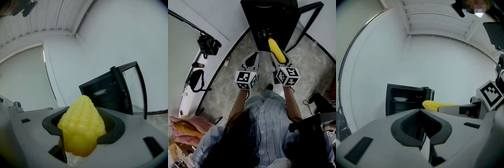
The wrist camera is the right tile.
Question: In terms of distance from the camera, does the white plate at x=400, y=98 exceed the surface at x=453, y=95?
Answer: No

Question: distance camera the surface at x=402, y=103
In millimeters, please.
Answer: 694 mm

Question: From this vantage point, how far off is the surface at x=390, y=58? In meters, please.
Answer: 0.838 m

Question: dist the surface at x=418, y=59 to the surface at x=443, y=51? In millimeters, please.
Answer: 768 mm

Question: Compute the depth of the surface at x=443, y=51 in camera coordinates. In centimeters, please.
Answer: 117.7 cm

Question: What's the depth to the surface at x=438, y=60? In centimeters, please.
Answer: 115.8 cm

